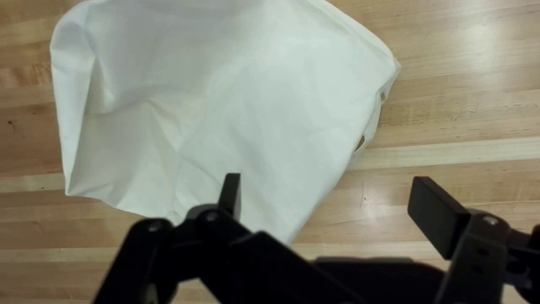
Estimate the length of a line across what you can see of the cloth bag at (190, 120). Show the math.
Real size: about 33.9 cm
Endpoints: (58, 120), (377, 120)
Size in the image = 377 - 58 = 319 px
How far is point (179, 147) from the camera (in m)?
0.368
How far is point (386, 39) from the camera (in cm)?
33.8
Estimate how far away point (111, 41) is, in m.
0.282
